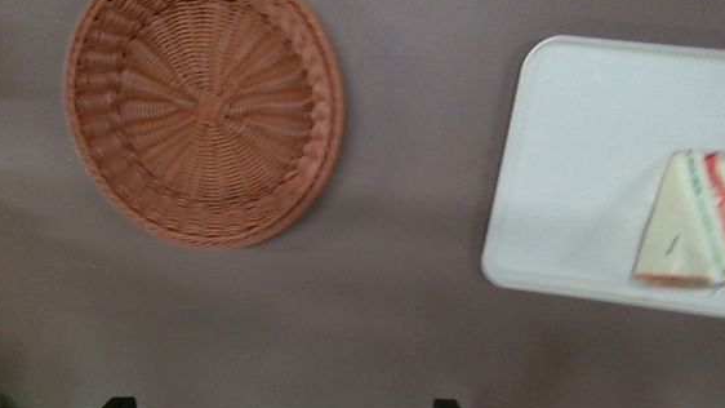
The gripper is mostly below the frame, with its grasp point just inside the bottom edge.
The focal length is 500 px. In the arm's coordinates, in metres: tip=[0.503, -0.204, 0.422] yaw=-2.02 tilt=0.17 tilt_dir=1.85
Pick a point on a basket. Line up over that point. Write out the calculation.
Basket: pixel (204, 96)
Where the gripper would land: (361, 188)
Offset right in the picture ~ -0.169 m
Offset up in the picture ~ 0.102 m
Picture right, in the arm's axes = (cos(yaw), sin(yaw)) = (cos(-2.02), sin(-2.02)) = (-0.434, -0.901)
Picture up, in the arm's axes = (-sin(yaw), cos(yaw)) = (0.901, -0.434)
Move = offset right * picture right + offset up * picture up = -0.169 * (-0.434, -0.901) + 0.102 * (0.901, -0.434) = (0.165, 0.108) m
Target = tip + move = (0.503, -0.204) + (0.165, 0.108) = (0.668, -0.096) m
Distance to move = sqrt(0.165**2 + 0.108**2) = 0.197 m
Lined up before moving (within 0.02 m)? 0.197 >= 0.02, so no
